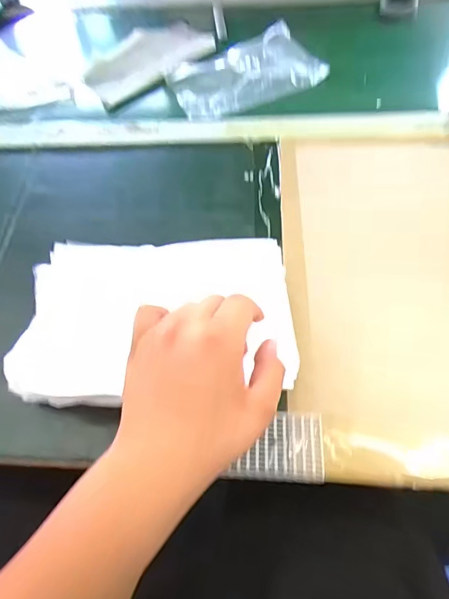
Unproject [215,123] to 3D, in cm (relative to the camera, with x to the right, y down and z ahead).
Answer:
(-1.2, -23.9, 55.2)

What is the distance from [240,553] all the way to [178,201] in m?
0.366

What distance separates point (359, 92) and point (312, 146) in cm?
13.6

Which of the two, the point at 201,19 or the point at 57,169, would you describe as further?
the point at 201,19

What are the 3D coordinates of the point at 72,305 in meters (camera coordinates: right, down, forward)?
(-0.145, 0.006, 0.388)

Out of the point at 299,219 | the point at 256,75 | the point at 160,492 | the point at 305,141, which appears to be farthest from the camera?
the point at 256,75

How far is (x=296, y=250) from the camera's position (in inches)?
17.55

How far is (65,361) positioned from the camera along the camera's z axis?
0.379m

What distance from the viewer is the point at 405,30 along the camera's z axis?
585 mm

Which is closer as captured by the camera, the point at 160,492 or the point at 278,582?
the point at 160,492

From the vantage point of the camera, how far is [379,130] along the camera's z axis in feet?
1.729

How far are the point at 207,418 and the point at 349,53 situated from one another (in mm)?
588

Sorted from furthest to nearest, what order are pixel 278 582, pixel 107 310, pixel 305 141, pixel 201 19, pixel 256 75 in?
1. pixel 201 19
2. pixel 256 75
3. pixel 305 141
4. pixel 107 310
5. pixel 278 582

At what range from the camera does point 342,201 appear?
48.9cm

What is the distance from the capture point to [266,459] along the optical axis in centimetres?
34.6

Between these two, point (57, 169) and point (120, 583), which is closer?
point (120, 583)

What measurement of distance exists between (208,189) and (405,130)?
26.9cm

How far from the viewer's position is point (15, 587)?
265 mm

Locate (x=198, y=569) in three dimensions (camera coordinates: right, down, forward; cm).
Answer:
(-1.9, 20.2, 30.3)

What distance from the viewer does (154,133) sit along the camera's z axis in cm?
53.8

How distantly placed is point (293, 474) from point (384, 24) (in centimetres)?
62.9

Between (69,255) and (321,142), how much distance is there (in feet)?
1.117

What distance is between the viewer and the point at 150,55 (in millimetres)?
635
